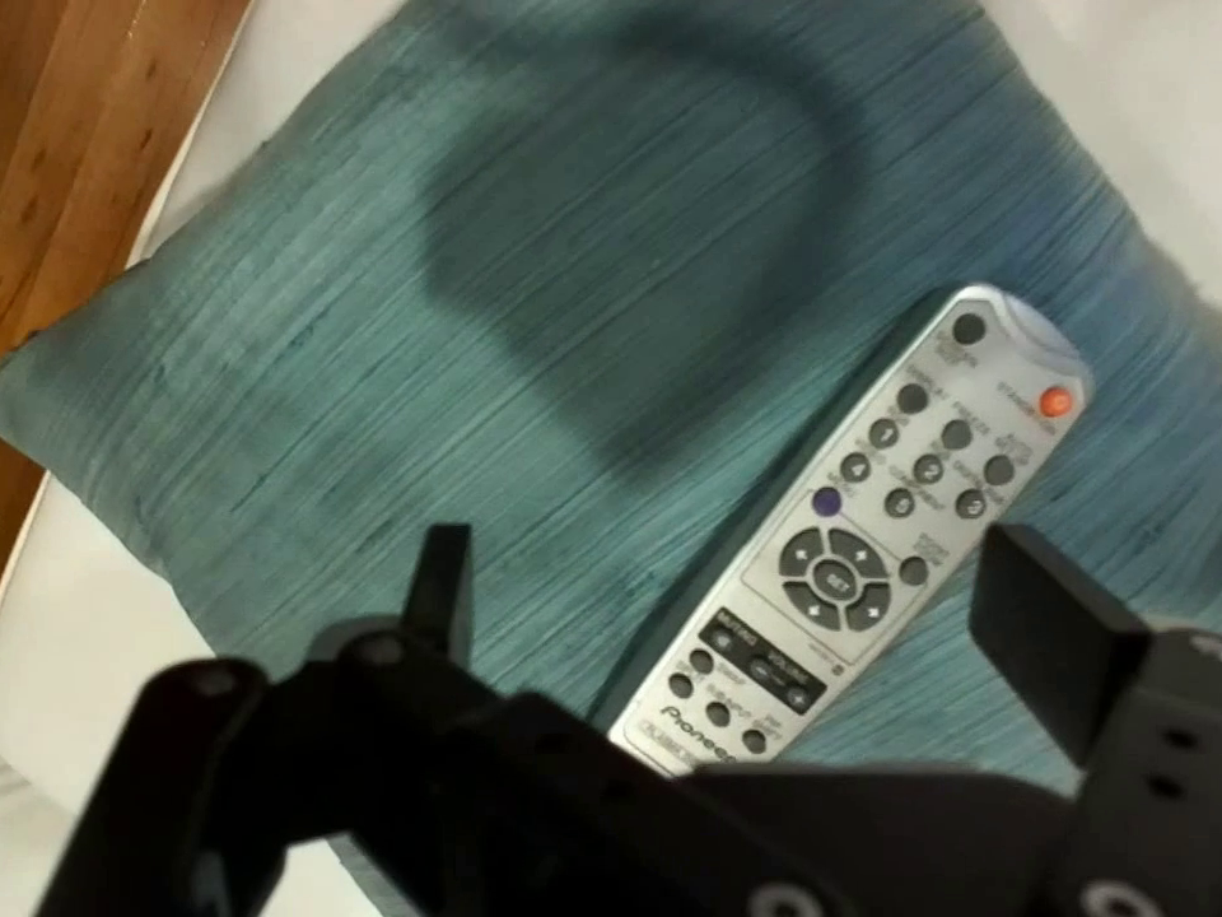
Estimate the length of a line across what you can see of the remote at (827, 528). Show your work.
Real size ≈ 4.6 cm
Opposite edges: (774, 485), (923, 607)
Apparent size = √((923 − 774)² + (607 − 485)²) = 193 px
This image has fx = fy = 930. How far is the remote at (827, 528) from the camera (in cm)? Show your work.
Depth = focal length × real size / apparent size = 930 × 4.6 / 193 = 22.2 cm
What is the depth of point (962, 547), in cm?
22.6
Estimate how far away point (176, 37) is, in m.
0.84
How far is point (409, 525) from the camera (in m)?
0.26
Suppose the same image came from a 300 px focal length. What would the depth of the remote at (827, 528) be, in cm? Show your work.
Depth = focal length × real size / apparent size = 300 × 4.6 / 193 = 7.2 cm
